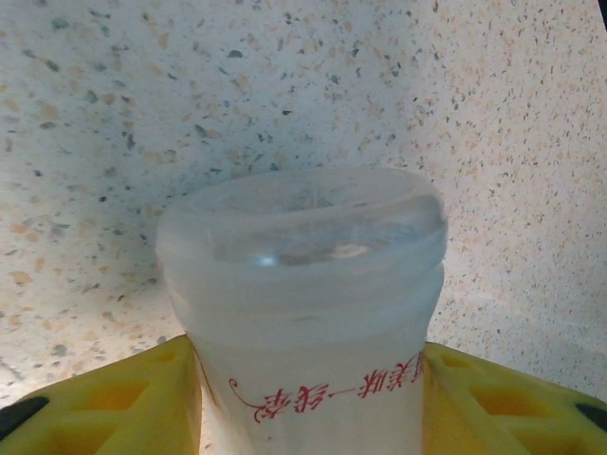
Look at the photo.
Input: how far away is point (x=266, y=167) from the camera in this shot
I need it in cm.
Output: 12.2
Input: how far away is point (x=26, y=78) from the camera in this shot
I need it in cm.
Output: 8.6
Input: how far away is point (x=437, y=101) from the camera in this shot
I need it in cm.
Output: 15.8
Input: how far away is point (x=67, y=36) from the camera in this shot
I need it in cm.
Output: 8.9
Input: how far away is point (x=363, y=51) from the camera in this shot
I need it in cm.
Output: 13.4
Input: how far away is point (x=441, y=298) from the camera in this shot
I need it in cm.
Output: 18.4
